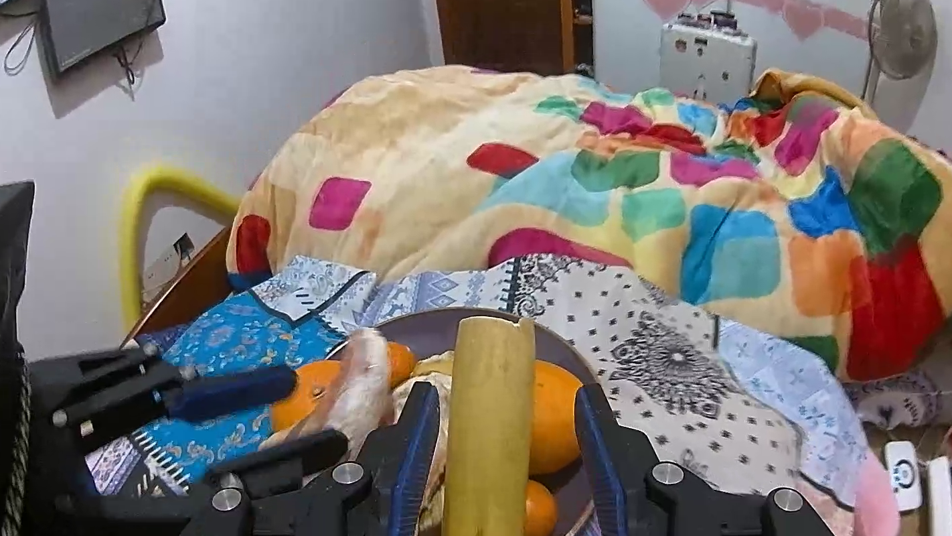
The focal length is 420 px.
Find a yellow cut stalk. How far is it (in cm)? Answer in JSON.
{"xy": [491, 409], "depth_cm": 15.1}
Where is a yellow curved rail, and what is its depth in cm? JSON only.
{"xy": [167, 179], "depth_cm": 91.7}
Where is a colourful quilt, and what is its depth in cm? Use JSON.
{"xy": [796, 218], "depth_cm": 42.3}
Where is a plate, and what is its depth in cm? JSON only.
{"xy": [428, 333], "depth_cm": 28.9}
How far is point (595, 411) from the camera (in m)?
0.101
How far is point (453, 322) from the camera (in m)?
0.291
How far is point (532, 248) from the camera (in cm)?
38.3
